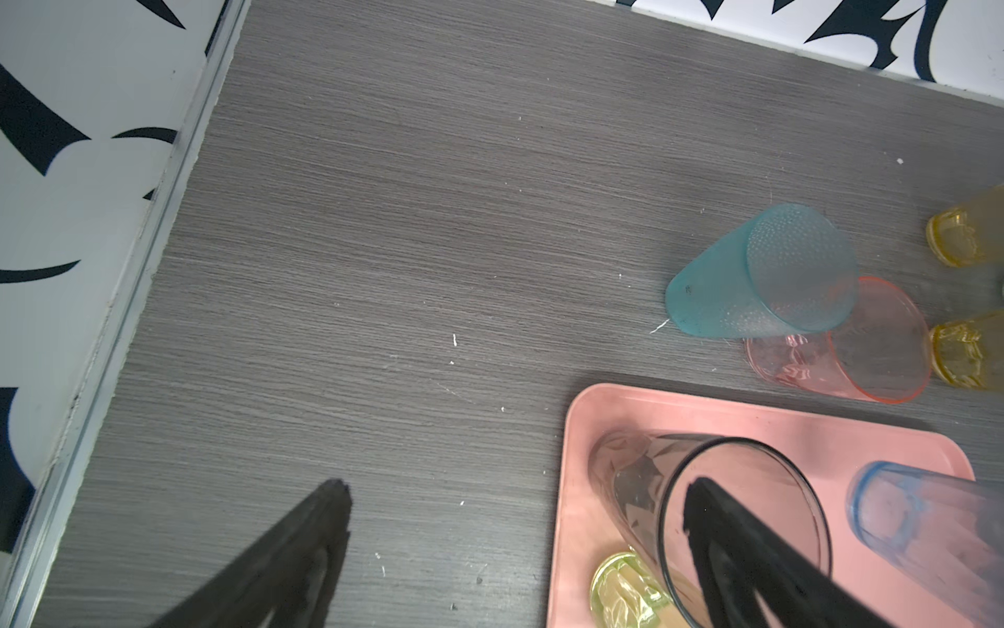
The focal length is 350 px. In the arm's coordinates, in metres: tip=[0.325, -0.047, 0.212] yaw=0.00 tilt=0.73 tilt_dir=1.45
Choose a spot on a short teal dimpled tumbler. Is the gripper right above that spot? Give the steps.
Short teal dimpled tumbler: pixel (772, 282)
Going straight down, the gripper lands at: (483, 435)
Error right in the image: about 0.171 m
Error up in the image: about 0.090 m
Image right, in the arm's axes = (cos(yaw), sin(yaw)) = (cos(0.00), sin(0.00)) = (1.000, 0.000)
Image up, in the arm's axes = (-sin(yaw), cos(yaw)) = (0.000, 1.000)
Move = error right * image right + error up * image up = 0.171 * (1.000, 0.000) + 0.090 * (0.000, 1.000) = (0.171, 0.090) m
Target = tip + move = (0.325, -0.047) + (0.171, 0.090) = (0.496, 0.043) m
Distance to move = sqrt(0.171^2 + 0.090^2) = 0.193 m
Lined up (within 0.02 m)? 0.193 >= 0.02, so no
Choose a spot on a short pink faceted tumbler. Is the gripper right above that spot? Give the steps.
Short pink faceted tumbler: pixel (834, 371)
Going straight down, the gripper lands at: (483, 435)
Error right in the image: about 0.240 m
Error up in the image: about 0.042 m
Image right, in the arm's axes = (cos(yaw), sin(yaw)) = (cos(0.00), sin(0.00)) = (1.000, 0.000)
Image up, in the arm's axes = (-sin(yaw), cos(yaw)) = (0.000, 1.000)
Move = error right * image right + error up * image up = 0.240 * (1.000, 0.000) + 0.042 * (0.000, 1.000) = (0.240, 0.042) m
Target = tip + move = (0.325, -0.047) + (0.240, 0.042) = (0.565, -0.005) m
Distance to move = sqrt(0.240^2 + 0.042^2) = 0.244 m
Lined up (within 0.02 m)? 0.244 >= 0.02, so no
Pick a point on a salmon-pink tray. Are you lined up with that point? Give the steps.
Salmon-pink tray: pixel (831, 446)
Going straight down, the gripper lands at: (483, 435)
Error right in the image: about 0.316 m
Error up in the image: about -0.014 m
Image right, in the arm's axes = (cos(yaw), sin(yaw)) = (cos(0.00), sin(0.00)) = (1.000, 0.000)
Image up, in the arm's axes = (-sin(yaw), cos(yaw)) = (0.000, 1.000)
Move = error right * image right + error up * image up = 0.316 * (1.000, 0.000) + (-0.014) * (0.000, 1.000) = (0.316, -0.014) m
Target = tip + move = (0.325, -0.047) + (0.316, -0.014) = (0.641, -0.061) m
Distance to move = sqrt(0.316^2 + (-0.014)^2) = 0.316 m
Lined up (within 0.02 m)? 0.316 >= 0.02, so no
